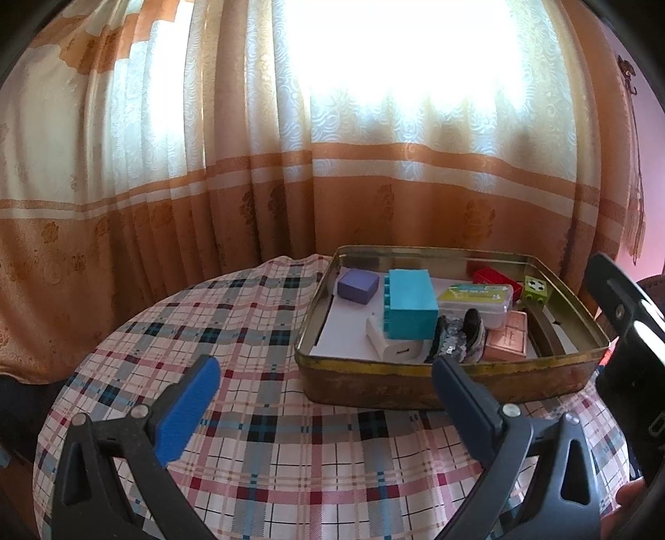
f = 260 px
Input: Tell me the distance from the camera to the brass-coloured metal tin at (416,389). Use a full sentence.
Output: The brass-coloured metal tin at (416,389) is at a depth of 15.3 centimetres.
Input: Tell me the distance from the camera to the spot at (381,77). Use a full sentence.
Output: The spot at (381,77) is at a depth of 34.8 centimetres.
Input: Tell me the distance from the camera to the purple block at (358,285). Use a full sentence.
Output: The purple block at (358,285) is at a depth of 28.7 centimetres.
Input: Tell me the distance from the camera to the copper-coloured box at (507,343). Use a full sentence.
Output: The copper-coloured box at (507,343) is at a depth of 17.9 centimetres.
